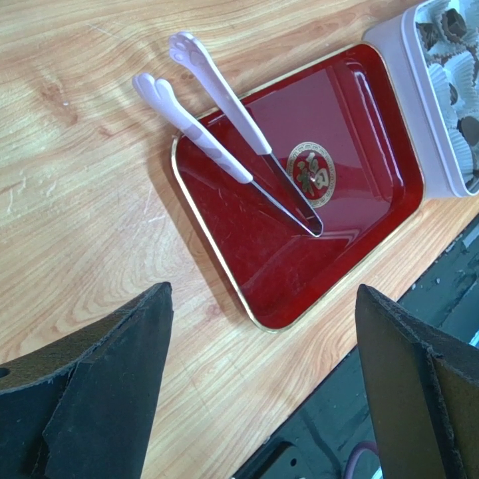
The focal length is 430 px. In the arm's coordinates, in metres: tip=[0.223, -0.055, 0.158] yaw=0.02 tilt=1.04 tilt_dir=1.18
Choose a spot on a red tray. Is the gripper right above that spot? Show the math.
Red tray: at (326, 112)
Where the gripper would land: (126, 279)
Error right in the image ≈ 0.169 m
Error up in the image ≈ 0.143 m
Image right, in the arm's axes = (cos(yaw), sin(yaw)) = (cos(0.02), sin(0.02)) = (1.000, 0.020)
Image up, in the arm's axes = (-sin(yaw), cos(yaw)) = (-0.020, 1.000)
Move = error right * image right + error up * image up = 0.169 * (1.000, 0.020) + 0.143 * (-0.020, 1.000) = (0.166, 0.146) m
Target = tip + move = (0.223, -0.055) + (0.166, 0.146) = (0.389, 0.091) m
Length of the move = sqrt(0.166^2 + 0.146^2) = 0.221 m
Lined up (within 0.02 m)? 0.221 >= 0.02, so no
